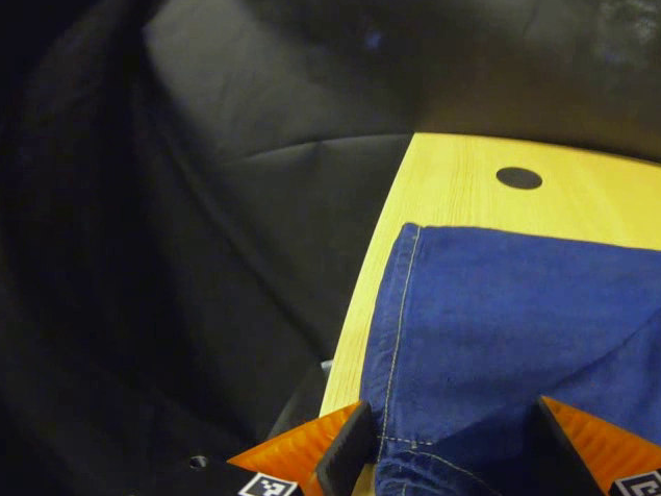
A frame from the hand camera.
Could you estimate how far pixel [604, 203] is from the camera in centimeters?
27.1 centimeters
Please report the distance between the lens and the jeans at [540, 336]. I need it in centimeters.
15.6 centimeters
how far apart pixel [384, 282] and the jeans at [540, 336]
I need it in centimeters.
11.0 centimeters
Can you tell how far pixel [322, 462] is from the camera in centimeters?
9.1 centimeters
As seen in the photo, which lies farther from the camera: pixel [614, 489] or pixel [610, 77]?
pixel [610, 77]
